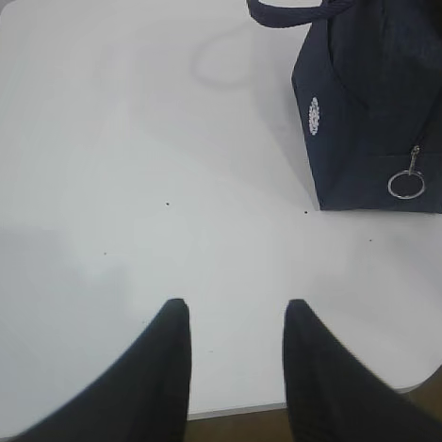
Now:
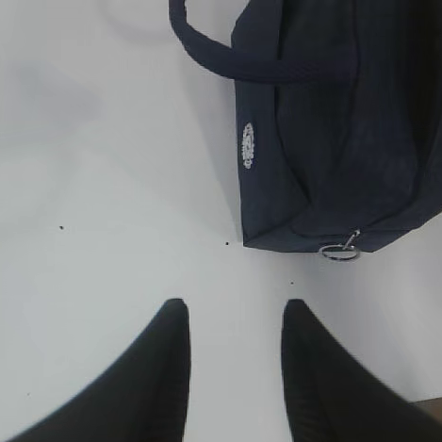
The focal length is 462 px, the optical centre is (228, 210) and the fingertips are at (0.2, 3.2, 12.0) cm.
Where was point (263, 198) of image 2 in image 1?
[331, 142]
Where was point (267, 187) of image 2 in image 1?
[333, 129]
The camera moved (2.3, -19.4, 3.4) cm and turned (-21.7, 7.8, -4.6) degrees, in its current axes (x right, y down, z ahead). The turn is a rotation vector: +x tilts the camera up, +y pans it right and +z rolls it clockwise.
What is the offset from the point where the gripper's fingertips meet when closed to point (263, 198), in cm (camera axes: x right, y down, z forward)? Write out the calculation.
Same point in image 1: (331, 142)
Lens distortion: small
Without the rotation = (331, 142) rotated by (21.7, -7.8, 4.6) degrees = (289, -46)
Disparity in y = -46 − 198 = -244 px
Pixels from centre = -46 − 210 = -256 px
Depth = (focal length × move down − pixels from centre × move ahead) ÷ disparity = (462 × (-19.4) − (-256) × 3.4) ÷ (-244) = (-8962.8 − (-870.4)) ÷ (-244) = -8092.4 ÷ (-244) = 33.2 cm
Right of the camera = (x − centre x) × depth ÷ focal length = (263 − 228) × 33.2 ÷ 462 = 2.5 cm
Down from the camera = (y − centre y) × depth ÷ focal length = (198 − 210) × 33.2 ÷ 462 = -0.9 cm
From the fingertips = (right, down, depth) − fingertips = (2.5, -0.9, 33.2) − (0.2, 3.2, 12.0) = (2.3, -4.1, 21.2) cm
Between the fingers? no
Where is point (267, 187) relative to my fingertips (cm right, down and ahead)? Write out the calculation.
Same point in image 1: (333, 129)
Lens distortion: small
Without the rotation = (333, 129) rotated by (21.7, -7.8, 4.6) degrees = (293, -62)
Disparity in y = -62 − 187 = -249 px
Pixels from centre = -62 − 210 = -272 px
Depth = (focal length × move down − pixels from centre × move ahead) ÷ disparity = (462 × (-19.4) − (-272) × 3.4) ÷ (-249) = (-8962.8 − (-924.8)) ÷ (-249) = -8038 ÷ (-249) = 32.3 cm
Right of the camera = (x − centre x) × depth ÷ focal length = (267 − 228) × 32.3 ÷ 462 = 2.7 cm
Down from the camera = (y − centre y) × depth ÷ focal length = (187 − 210) × 32.3 ÷ 462 = -1.6 cm
From the fingertips = (right, down, depth) − fingertips = (2.7, -1.6, 32.3) − (0.2, 3.2, 12.0) = (2.5, -4.8, 20.3) cm
Between the fingers? no
